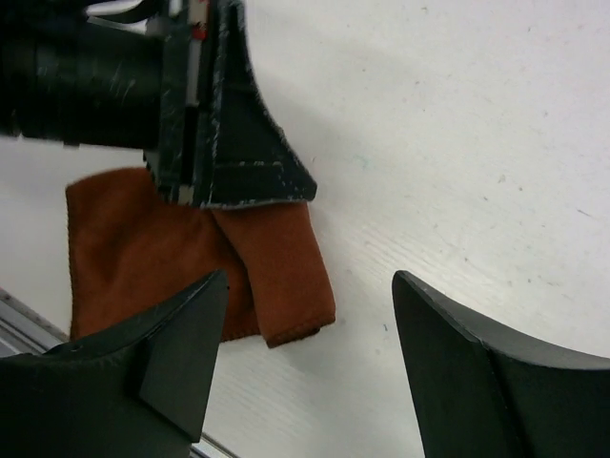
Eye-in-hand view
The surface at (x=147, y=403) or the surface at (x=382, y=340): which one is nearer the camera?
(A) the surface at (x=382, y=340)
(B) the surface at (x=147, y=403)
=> B
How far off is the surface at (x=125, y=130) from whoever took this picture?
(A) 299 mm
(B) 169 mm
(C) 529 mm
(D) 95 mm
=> B
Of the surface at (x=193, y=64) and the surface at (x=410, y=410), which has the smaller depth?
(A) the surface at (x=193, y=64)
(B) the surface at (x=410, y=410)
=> A
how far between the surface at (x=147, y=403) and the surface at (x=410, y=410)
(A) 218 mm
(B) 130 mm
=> A
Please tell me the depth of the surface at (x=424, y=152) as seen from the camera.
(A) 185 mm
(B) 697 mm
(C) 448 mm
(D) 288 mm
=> D
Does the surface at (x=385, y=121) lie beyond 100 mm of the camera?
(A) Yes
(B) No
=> A
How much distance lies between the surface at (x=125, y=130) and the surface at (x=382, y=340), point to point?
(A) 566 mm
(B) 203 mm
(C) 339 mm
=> B
